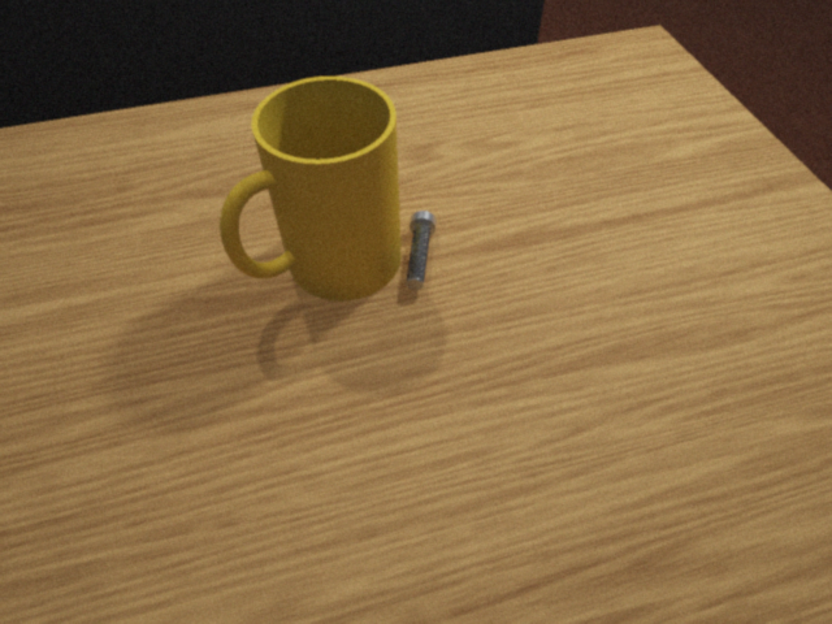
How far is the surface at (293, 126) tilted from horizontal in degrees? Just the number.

90

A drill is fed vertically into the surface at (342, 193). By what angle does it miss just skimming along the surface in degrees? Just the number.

0

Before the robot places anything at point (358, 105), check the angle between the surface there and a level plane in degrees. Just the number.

90

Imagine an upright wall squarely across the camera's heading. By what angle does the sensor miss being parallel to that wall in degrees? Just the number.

53

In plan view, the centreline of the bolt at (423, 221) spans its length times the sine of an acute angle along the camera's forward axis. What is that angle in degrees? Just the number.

84

